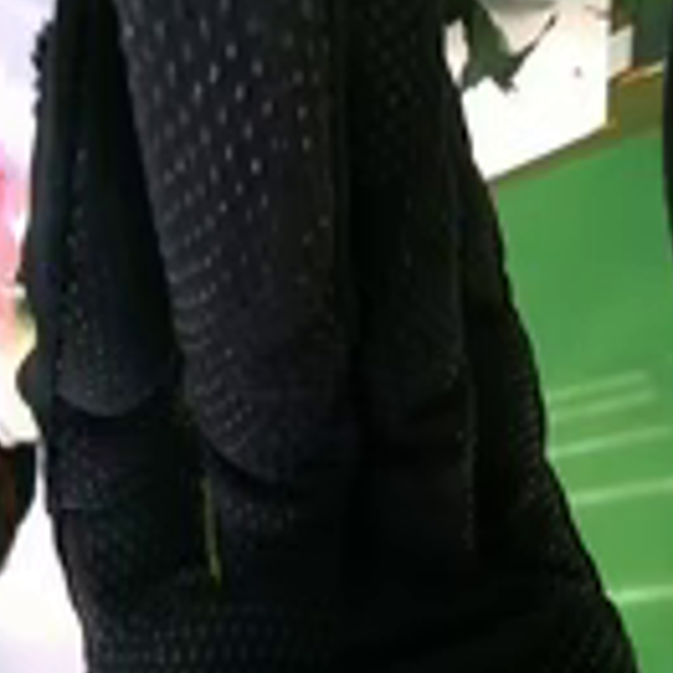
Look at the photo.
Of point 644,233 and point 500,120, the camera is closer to point 500,120.
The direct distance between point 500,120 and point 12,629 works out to 3428 mm.
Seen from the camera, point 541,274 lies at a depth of 1150 mm.
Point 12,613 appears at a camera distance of 3053 mm.
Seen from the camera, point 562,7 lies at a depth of 156 mm.
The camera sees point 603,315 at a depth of 1115 mm.
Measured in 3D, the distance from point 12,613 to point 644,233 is 3126 mm.
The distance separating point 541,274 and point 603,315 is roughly 121 mm.
